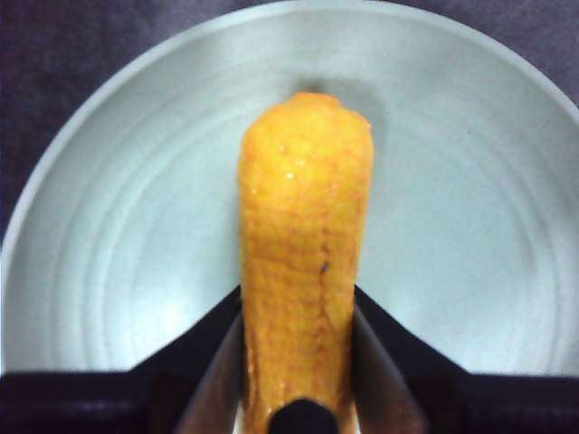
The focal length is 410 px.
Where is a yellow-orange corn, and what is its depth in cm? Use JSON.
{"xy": [306, 157], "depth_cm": 9.8}
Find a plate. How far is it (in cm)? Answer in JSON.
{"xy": [119, 249], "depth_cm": 13.9}
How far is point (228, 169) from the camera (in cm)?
14.2
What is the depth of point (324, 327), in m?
0.10
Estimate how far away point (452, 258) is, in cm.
15.1
